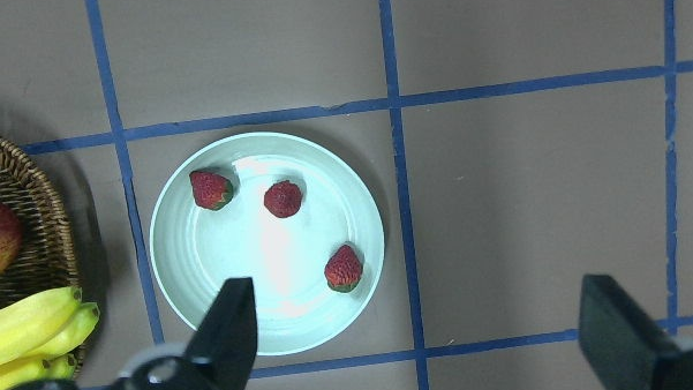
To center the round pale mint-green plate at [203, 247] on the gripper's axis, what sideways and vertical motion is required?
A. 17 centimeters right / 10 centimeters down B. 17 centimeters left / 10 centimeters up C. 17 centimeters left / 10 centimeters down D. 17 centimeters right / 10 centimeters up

C. 17 centimeters left / 10 centimeters down

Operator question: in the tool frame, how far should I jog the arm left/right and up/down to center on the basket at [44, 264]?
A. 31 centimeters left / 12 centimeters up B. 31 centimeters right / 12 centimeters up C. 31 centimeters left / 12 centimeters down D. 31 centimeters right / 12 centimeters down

C. 31 centimeters left / 12 centimeters down

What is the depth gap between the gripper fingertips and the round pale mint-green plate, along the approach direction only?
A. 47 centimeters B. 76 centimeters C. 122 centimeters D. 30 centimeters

D. 30 centimeters

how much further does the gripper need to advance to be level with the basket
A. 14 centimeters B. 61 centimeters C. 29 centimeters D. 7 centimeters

C. 29 centimeters

